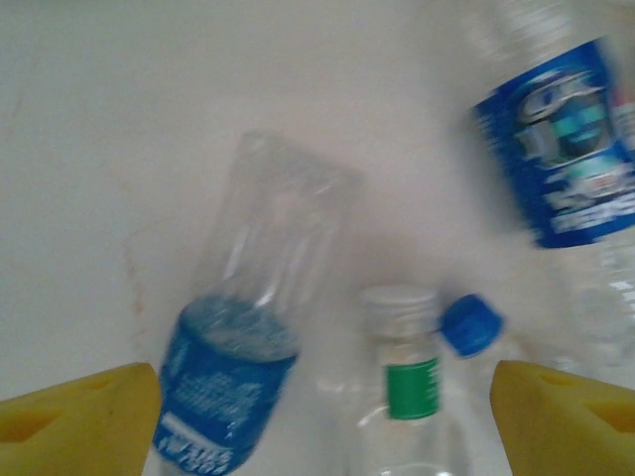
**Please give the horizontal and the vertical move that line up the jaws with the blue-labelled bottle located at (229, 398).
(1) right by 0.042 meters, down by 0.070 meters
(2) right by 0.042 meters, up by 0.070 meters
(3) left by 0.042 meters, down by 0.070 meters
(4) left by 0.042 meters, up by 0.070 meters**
3

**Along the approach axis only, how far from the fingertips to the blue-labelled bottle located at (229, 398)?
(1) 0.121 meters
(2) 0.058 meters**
2

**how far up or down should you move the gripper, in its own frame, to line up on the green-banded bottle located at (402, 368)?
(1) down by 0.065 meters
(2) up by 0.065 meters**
1

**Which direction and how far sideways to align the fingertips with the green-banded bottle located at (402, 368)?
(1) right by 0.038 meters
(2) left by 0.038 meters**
1

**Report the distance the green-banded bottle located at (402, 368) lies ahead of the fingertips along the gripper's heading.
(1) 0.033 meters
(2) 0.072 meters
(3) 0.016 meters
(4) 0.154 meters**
2

